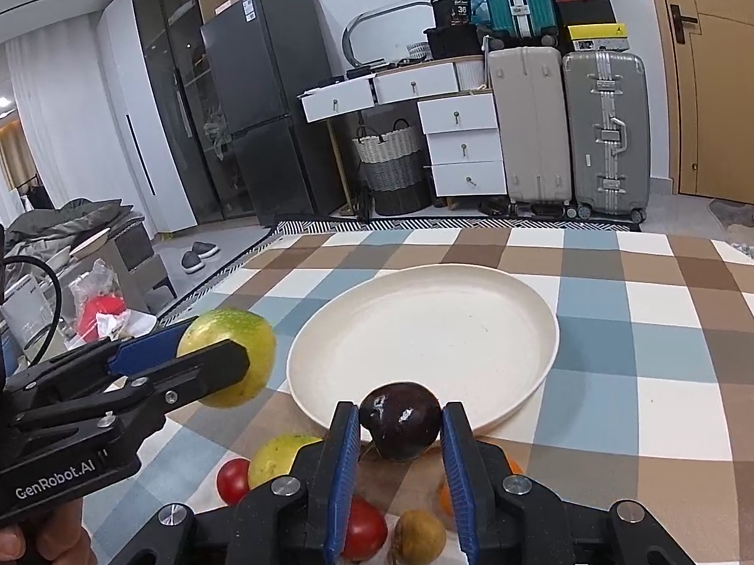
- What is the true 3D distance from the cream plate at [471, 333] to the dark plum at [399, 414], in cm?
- Straight line: 18.8 centimetres.
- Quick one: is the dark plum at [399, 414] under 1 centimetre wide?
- No.
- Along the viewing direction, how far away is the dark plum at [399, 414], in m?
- I'd estimate 0.114 metres.
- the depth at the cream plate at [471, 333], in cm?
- Roughly 29.3 centimetres from the viewpoint.
